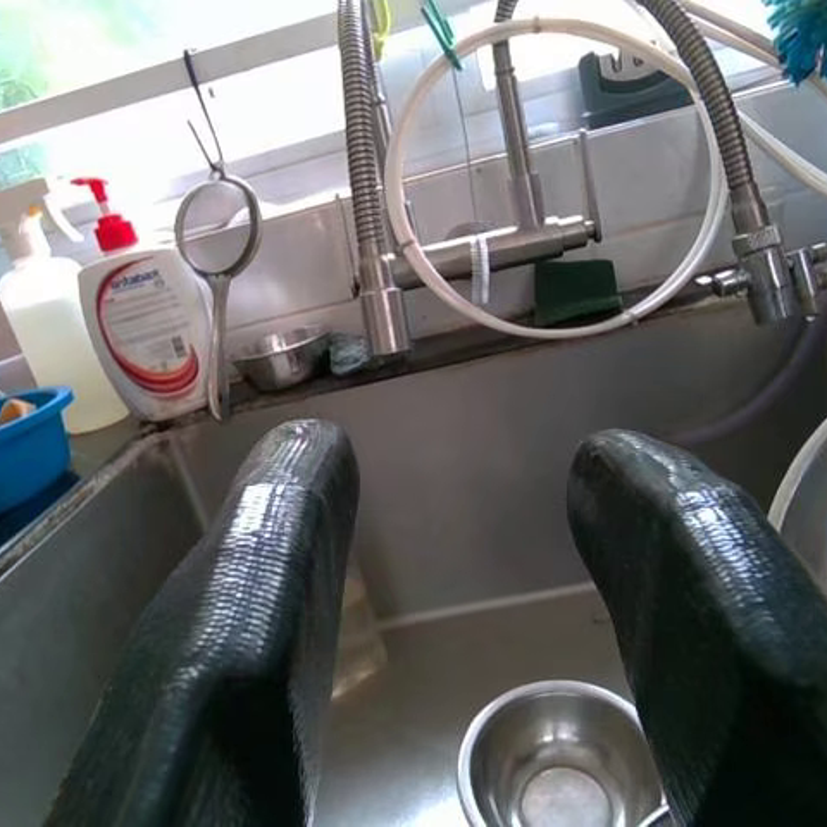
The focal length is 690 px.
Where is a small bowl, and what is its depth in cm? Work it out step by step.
Position in the image: (283, 360)
Endpoints: (240, 372), (326, 347)
Apparent size = √((326 - 240)² + (372 - 347)²) = 90 px
Physical size ≈ 6.9 cm
Depth = focal length × physical size / apparent size = 690 × 6.9 / 90 = 52.9 cm
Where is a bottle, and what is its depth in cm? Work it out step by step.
Position in the image: (38, 292)
Endpoints: (16, 186), (85, 432)
Apparent size = √((85 - 16)² + (432 - 186)²) = 255 px
Physical size ≈ 19.6 cm
Depth = focal length × physical size / apparent size = 690 × 19.6 / 255 = 53.0 cm
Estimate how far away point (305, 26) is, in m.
0.499
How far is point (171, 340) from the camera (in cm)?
51.8
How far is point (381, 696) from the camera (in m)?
0.505
